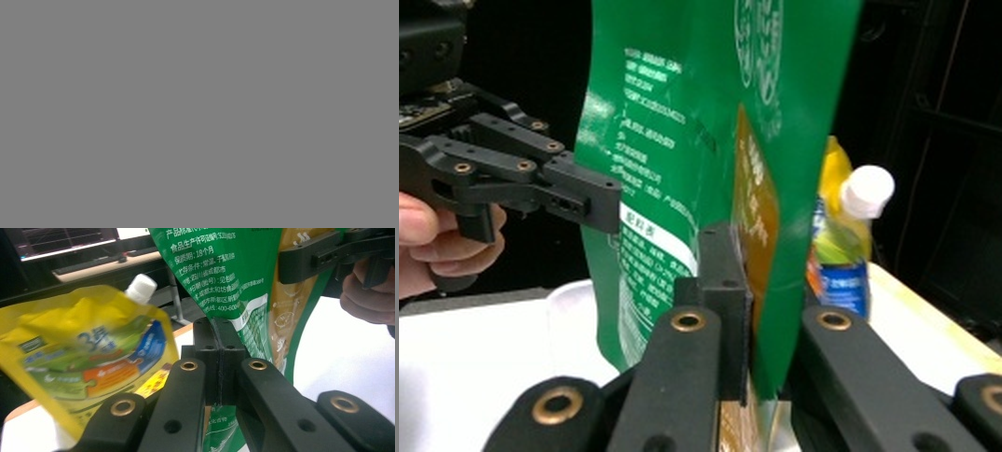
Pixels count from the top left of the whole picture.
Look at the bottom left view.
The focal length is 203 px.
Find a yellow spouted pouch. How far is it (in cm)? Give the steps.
Pixel: (88, 354)
Endpoints: (20, 386), (149, 304)
Span in the image = √((149 - 20)² + (386 - 304)²) = 153 px
Actual span ≈ 13.8 cm
Distance from the camera = focal length · actual span / span in the image = 203 · 13.8 / 153 = 18.3 cm
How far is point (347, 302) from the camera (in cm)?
21.1
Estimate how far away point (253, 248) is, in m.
0.11
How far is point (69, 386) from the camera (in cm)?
20.1
